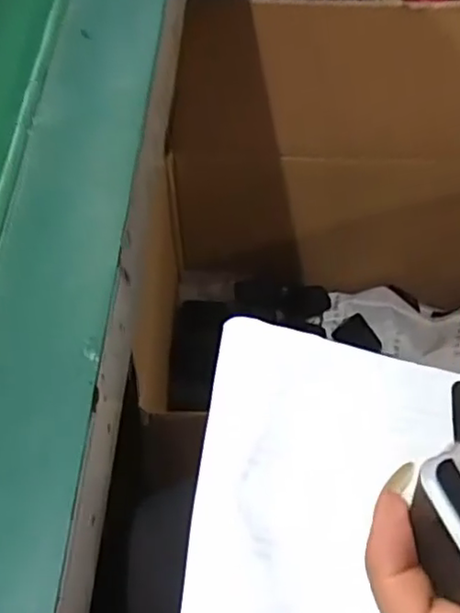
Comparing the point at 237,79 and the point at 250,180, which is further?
the point at 250,180

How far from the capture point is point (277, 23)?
65.7 centimetres

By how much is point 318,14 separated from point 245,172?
0.191 m

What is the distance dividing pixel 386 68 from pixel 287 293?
13.66 inches

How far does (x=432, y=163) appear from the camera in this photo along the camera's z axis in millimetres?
797

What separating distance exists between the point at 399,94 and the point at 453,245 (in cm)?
25.0

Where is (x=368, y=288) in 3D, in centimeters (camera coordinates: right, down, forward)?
(20.5, -2.1, 96.8)

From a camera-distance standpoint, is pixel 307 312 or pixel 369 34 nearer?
pixel 369 34

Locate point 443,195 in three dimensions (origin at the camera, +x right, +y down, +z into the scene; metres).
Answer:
(0.266, -0.130, 0.836)

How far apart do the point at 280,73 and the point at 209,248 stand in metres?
0.260

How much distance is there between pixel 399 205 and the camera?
848 millimetres

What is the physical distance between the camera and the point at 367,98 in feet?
2.373

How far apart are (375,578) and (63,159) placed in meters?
0.246

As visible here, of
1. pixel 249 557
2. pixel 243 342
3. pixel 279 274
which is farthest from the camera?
pixel 279 274

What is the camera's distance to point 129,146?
0.342 metres

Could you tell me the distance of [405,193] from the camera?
833mm

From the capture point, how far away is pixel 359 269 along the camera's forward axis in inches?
36.94

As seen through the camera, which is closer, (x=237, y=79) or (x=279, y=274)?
(x=237, y=79)

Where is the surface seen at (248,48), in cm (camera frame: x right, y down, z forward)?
(1.8, -23.8, 67.8)

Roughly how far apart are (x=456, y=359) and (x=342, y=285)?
19.6cm

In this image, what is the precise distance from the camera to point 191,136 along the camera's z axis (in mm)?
754

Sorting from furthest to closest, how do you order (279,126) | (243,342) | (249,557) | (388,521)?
(279,126) > (243,342) > (249,557) > (388,521)

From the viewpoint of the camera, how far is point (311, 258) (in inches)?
36.37
